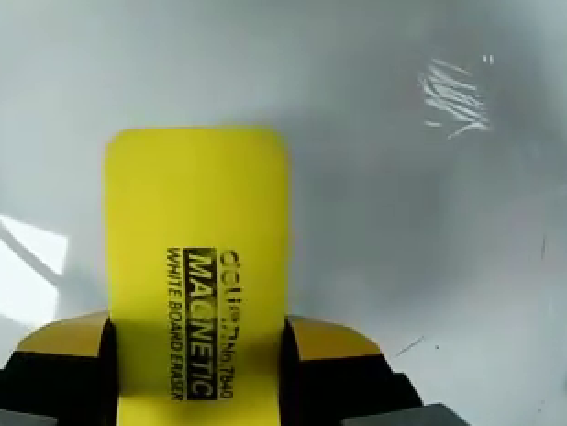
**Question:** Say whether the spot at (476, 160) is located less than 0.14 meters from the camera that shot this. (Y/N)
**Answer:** N

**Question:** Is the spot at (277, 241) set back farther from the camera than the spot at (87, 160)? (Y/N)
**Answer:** N

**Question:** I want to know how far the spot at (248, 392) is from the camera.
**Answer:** ~0.096 meters

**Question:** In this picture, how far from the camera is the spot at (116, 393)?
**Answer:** ~0.086 meters

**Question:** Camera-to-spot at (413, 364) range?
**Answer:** ~0.206 meters

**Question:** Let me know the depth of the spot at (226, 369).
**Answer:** ~0.094 meters

